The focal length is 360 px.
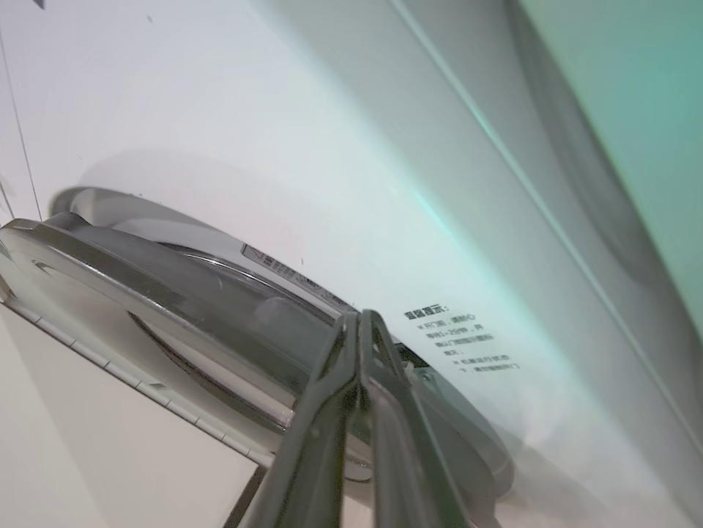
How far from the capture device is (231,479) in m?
0.497

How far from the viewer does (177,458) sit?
19.45 inches

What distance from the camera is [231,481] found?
496 millimetres

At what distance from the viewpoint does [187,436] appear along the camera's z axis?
0.504 m
